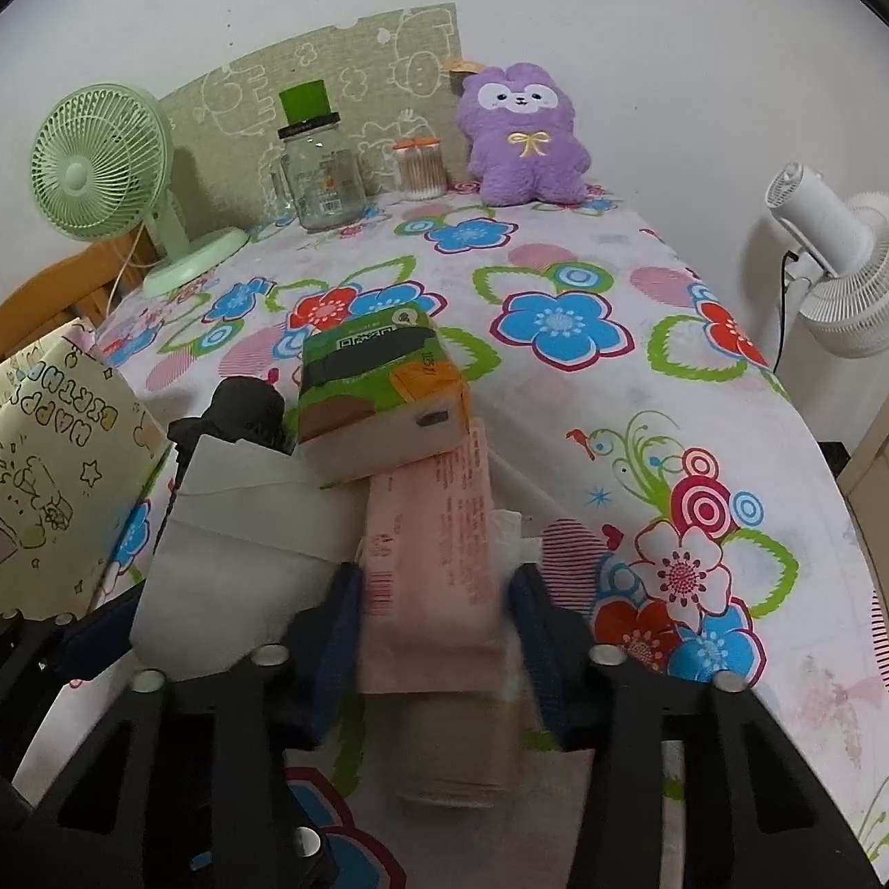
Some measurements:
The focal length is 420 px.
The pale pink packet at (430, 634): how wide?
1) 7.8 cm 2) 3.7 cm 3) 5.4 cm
2) 3.7 cm
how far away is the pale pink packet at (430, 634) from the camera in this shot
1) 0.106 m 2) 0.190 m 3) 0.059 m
1) 0.106 m
